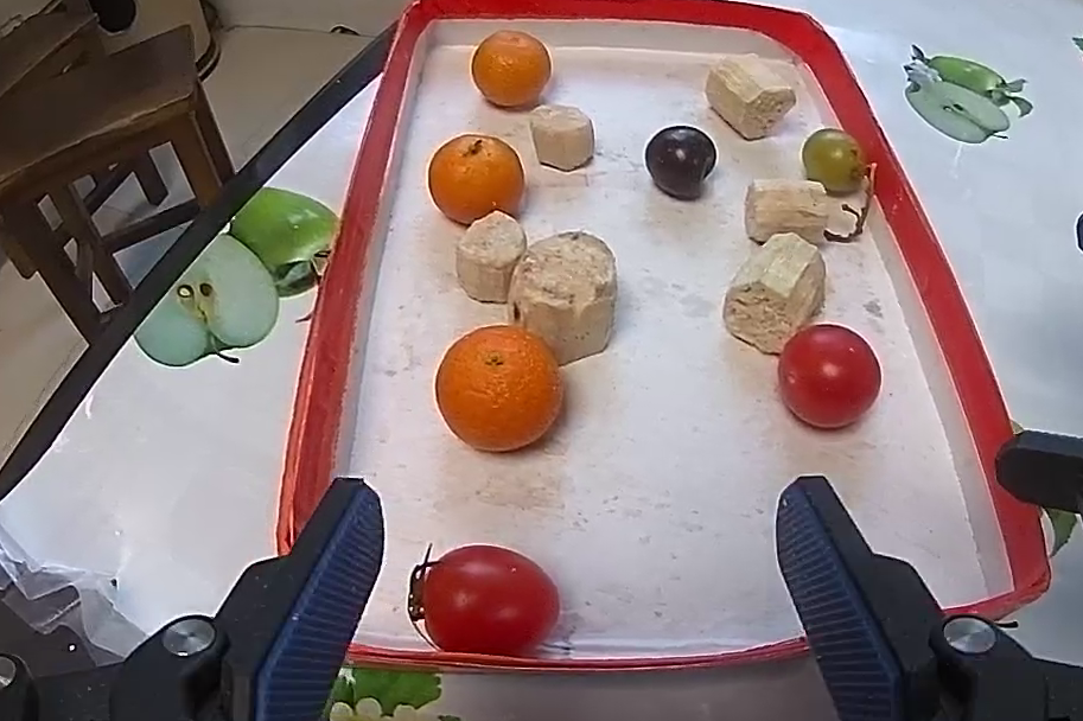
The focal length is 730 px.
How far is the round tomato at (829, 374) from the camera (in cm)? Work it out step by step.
Physical size ~ 3.1 cm
Edge pixels: (829, 324), (829, 428)
Size in pixels = 428 - 324 = 104 px
Depth = focal length * physical size / size in pixels = 730 * 3.1 / 104 = 21.8 cm
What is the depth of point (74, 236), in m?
1.104
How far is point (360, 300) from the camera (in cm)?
23.9
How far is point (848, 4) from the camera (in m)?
0.417
